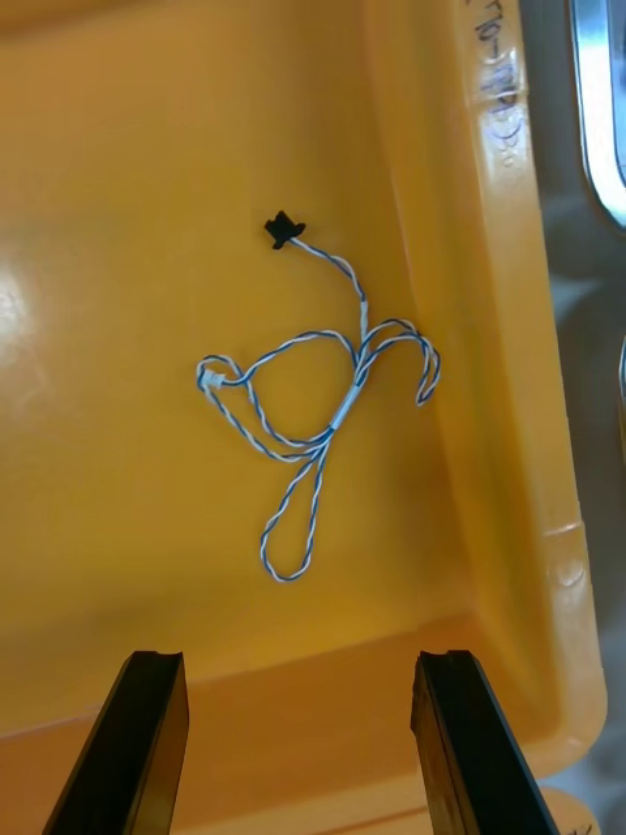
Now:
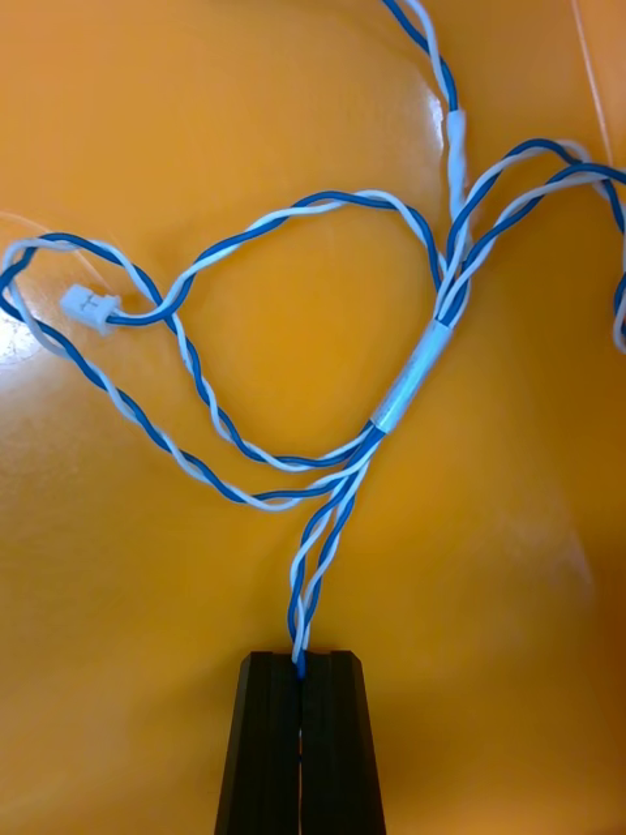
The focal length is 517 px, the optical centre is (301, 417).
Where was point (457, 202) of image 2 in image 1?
[364, 335]
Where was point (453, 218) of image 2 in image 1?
[362, 341]
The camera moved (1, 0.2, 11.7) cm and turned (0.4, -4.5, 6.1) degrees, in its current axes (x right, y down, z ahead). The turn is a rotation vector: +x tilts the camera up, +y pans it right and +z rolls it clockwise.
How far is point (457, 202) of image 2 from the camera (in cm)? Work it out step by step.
In image 1: (364, 335)
Lens distortion: small
With the camera's turn undone = (364, 335) rotated by (-0.4, 4.5, -6.1) degrees = (396, 329)
Parallax in y = 329 - 202 = 127 px
Pixels from centre = 329 - 417 = -88 px
Depth = (focal length · move down - pixels from centre · move ahead) / parallax = (517 · 0.2 - (-88) · 11.7) / 127 = (103.4 - (-1029.6)) / 127 = 1133 / 127 = 8.9 cm
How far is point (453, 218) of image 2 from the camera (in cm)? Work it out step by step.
In image 1: (362, 341)
Lens distortion: small
With the camera's turn undone = (362, 341) rotated by (-0.4, 4.5, -6.1) degrees = (395, 336)
Parallax in y = 336 - 218 = 118 px
Pixels from centre = 336 - 417 = -81 px
Depth = (focal length · move down - pixels from centre · move ahead) / parallax = (517 · 0.2 - (-81) · 11.7) / 118 = (103.4 - (-947.7)) / 118 = 1051.1 / 118 = 8.9 cm
